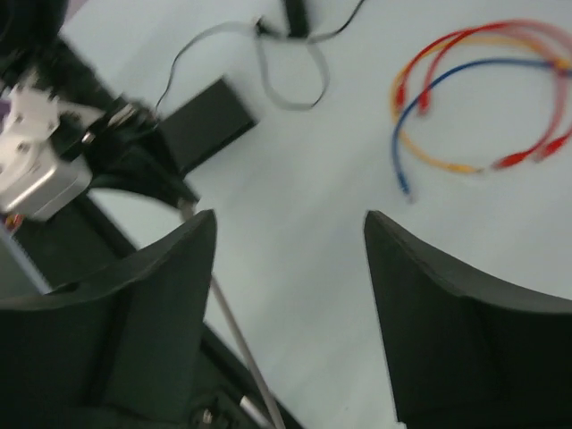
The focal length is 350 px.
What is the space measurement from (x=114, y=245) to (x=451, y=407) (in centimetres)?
58.0

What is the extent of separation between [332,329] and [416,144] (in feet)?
0.99

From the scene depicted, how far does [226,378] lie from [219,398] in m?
0.03

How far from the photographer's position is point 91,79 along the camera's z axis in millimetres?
257

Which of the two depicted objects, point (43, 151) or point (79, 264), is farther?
point (79, 264)

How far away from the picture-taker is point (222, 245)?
21.56 inches

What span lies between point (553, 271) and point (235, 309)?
16.69 inches

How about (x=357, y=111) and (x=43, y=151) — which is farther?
(x=357, y=111)

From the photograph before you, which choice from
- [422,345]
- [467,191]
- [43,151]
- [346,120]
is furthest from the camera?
[346,120]

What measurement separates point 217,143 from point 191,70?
19.6 cm

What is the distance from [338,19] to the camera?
0.65 m

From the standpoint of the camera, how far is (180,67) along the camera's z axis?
692 millimetres

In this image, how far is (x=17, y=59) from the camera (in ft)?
0.76

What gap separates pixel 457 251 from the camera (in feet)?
1.54

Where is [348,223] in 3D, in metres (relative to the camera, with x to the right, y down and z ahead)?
(0.090, 0.018, 0.520)

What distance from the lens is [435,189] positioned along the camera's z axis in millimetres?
509

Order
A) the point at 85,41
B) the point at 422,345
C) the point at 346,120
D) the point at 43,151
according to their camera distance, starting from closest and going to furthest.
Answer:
the point at 422,345 < the point at 43,151 < the point at 346,120 < the point at 85,41

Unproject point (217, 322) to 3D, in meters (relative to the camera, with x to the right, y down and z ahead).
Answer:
(-0.100, 0.158, 0.500)

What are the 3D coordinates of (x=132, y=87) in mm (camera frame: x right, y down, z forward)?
(-308, -248, 698)

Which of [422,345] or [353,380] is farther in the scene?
[353,380]

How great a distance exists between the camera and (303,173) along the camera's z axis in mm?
567

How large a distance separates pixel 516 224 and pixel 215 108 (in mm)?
500

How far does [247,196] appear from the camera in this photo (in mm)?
572
